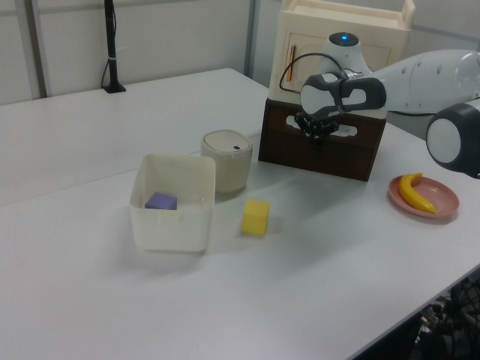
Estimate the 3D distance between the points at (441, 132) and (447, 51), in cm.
17.5
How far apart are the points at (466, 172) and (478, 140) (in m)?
0.054
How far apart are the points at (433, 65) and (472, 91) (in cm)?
8.1
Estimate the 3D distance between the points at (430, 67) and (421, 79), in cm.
2.4
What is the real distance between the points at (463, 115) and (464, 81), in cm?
8.3
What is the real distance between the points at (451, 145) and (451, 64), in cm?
14.9
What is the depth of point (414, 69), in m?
0.794
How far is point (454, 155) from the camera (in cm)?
66.7
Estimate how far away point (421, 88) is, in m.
0.775
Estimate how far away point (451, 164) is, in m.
0.680
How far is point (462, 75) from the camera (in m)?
0.711
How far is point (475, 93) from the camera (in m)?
0.714
